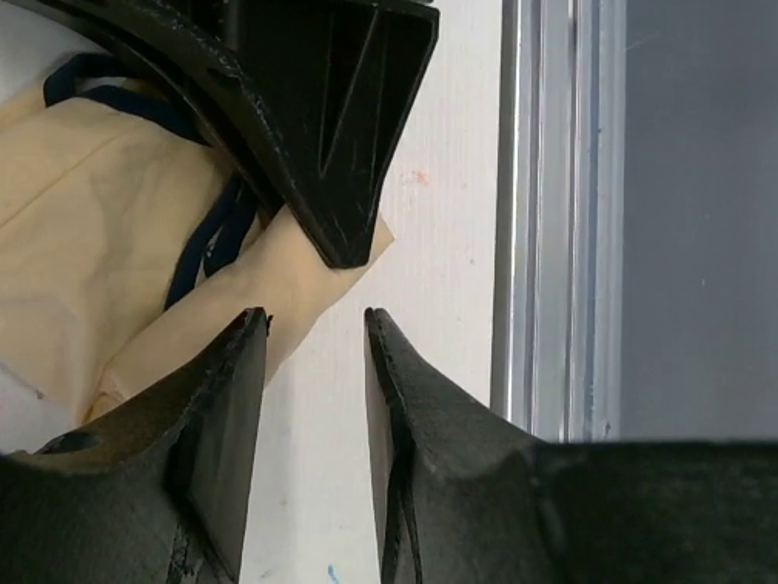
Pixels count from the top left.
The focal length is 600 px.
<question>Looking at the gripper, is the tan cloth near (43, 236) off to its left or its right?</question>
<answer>Left, judging by the image.</answer>
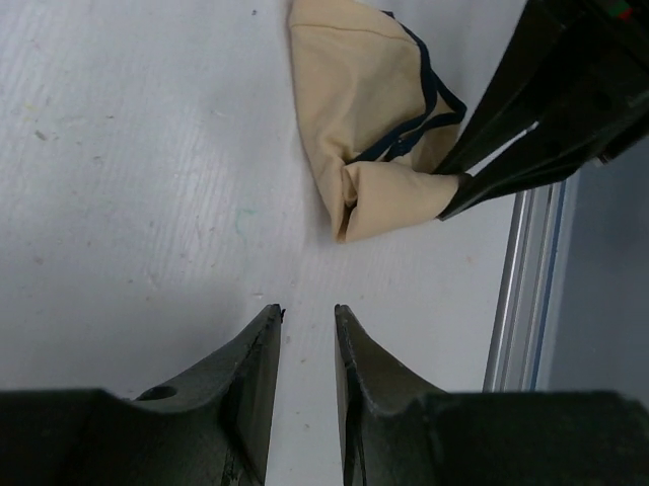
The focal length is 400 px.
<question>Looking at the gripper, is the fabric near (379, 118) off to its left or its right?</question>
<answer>Right, judging by the image.</answer>
